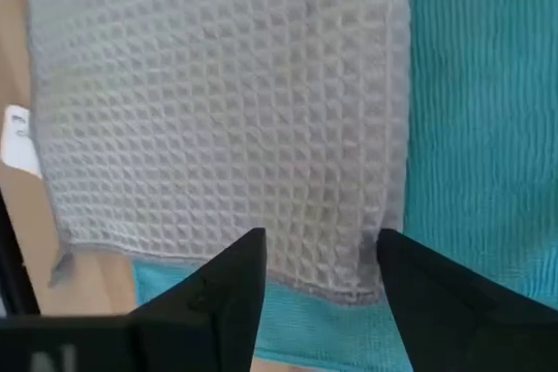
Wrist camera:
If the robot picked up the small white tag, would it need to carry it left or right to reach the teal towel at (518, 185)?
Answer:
right
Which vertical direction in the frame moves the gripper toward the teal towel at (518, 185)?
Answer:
up
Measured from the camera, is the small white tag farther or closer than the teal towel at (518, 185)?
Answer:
farther
